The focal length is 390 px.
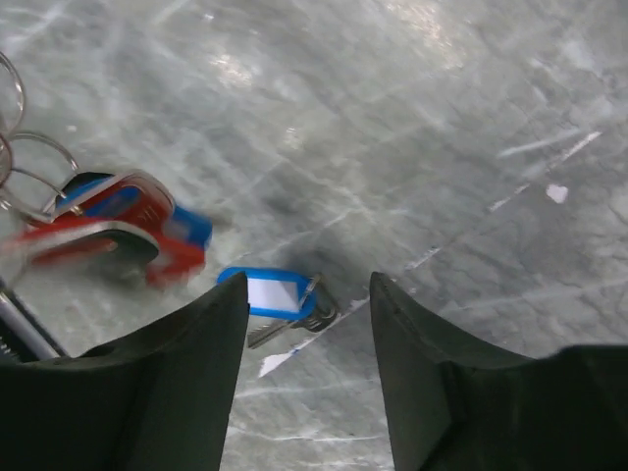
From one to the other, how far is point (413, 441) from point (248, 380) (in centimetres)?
12.7

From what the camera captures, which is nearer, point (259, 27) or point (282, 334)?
point (259, 27)

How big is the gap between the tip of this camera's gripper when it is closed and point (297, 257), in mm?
19

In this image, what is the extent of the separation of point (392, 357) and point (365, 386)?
0.239 feet

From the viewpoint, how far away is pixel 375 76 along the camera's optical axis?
13.6cm

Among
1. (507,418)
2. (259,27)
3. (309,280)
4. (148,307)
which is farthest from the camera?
(148,307)

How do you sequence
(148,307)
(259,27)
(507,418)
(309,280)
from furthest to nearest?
(148,307) > (309,280) > (259,27) > (507,418)

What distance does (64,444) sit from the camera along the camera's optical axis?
0.051 meters

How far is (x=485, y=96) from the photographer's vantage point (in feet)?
0.419

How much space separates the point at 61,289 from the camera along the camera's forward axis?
8.55 inches

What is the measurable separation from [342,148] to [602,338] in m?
0.117

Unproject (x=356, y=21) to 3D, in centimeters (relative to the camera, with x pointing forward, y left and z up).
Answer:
(13.3, -1.2, 7.4)

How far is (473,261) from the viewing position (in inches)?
5.67

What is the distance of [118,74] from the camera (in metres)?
0.167

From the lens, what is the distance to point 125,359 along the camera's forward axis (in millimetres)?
68

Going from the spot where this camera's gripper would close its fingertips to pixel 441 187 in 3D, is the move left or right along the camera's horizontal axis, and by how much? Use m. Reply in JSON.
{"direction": "right", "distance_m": 0.049}

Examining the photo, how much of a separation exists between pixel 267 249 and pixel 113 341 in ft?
0.292

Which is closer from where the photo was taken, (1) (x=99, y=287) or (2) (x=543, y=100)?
(2) (x=543, y=100)

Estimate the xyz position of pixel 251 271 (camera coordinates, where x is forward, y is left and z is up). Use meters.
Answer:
(0.172, 0.031, -0.017)

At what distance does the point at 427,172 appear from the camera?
14.0cm

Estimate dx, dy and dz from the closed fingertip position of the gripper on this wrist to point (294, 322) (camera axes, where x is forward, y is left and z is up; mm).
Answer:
(26, 7, -22)

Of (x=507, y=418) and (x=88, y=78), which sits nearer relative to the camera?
(x=507, y=418)

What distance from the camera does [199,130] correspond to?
16.3 cm

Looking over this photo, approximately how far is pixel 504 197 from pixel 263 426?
0.161 metres

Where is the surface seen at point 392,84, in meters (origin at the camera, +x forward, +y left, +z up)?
(0.135, -0.025, 0.052)

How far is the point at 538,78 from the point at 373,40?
0.055m

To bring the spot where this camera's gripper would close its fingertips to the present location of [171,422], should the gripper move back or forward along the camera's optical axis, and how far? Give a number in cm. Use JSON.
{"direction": "back", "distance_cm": 7.2}
